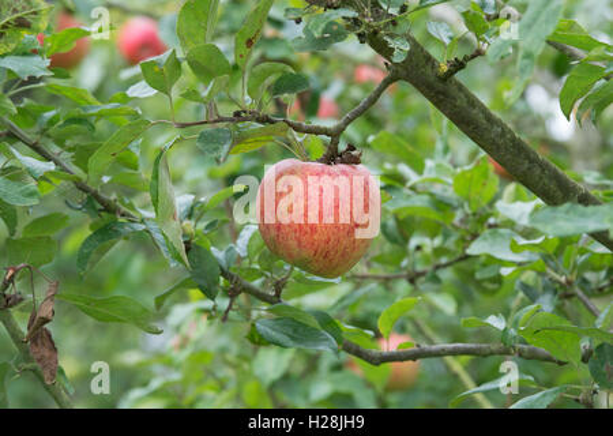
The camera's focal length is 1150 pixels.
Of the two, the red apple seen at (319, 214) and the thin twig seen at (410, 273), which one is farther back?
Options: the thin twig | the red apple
the thin twig
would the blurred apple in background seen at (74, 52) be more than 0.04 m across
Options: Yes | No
Yes
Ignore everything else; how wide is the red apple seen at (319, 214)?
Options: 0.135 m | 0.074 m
0.074 m
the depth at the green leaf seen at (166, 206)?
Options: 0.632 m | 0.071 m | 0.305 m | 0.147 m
0.632 m
